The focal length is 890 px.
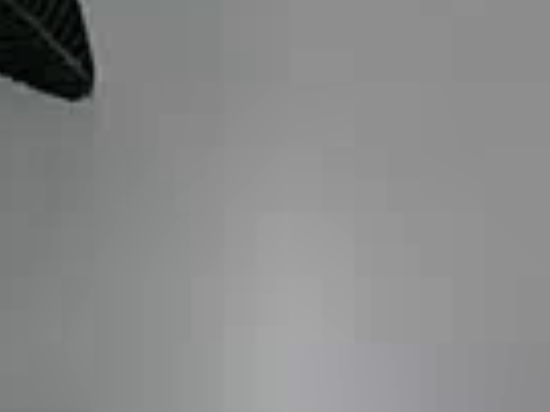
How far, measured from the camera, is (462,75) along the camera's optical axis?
0.956 feet

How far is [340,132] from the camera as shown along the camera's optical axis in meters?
0.271

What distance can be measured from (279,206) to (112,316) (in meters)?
0.057

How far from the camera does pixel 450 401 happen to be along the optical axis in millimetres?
357

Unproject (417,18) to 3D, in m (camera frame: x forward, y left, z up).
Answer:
(0.272, -0.044, 0.057)

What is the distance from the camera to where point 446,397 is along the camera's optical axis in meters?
0.355

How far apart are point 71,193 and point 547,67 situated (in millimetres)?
177

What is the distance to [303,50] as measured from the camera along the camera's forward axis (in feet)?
0.830

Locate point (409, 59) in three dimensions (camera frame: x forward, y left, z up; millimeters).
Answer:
(276, -42, 45)

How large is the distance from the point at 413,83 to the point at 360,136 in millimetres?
25

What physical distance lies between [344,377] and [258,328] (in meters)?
0.049

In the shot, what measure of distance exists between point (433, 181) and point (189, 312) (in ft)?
0.317

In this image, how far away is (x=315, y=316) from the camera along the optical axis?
11.54 inches

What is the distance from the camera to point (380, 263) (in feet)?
0.991

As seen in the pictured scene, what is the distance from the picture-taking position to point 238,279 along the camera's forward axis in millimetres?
269

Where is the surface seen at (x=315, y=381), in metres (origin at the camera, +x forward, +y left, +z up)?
(0.305, -0.015, -0.061)

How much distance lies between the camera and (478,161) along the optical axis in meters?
0.312
